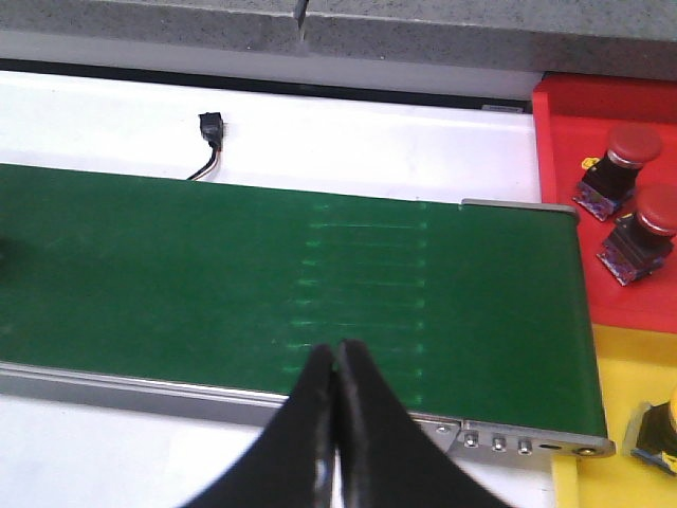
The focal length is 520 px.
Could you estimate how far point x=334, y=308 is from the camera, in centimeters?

32.2 cm

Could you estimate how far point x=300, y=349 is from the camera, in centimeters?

30.8 cm

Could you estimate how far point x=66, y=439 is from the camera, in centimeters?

34.8 cm

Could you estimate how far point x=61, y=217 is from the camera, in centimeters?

36.6 cm

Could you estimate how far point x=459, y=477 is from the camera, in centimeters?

6.6 cm

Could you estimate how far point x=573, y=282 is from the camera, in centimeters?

32.8 cm

